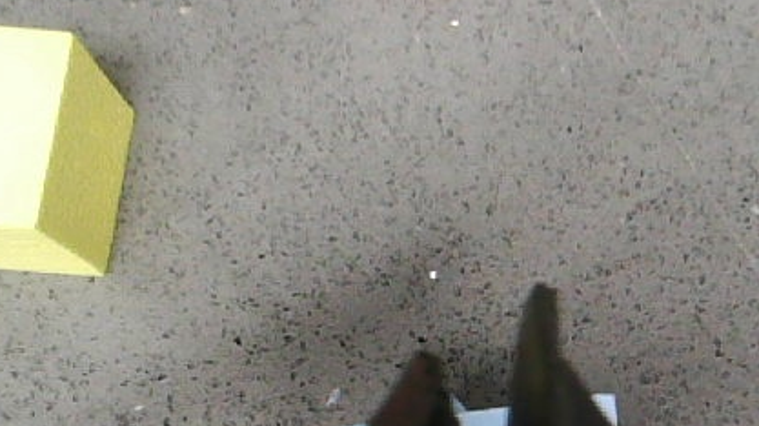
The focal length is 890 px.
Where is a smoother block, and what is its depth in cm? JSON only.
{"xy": [22, 128], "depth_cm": 25.3}
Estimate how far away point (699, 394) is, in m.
0.310
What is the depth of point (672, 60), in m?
0.348
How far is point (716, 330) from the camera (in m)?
0.317
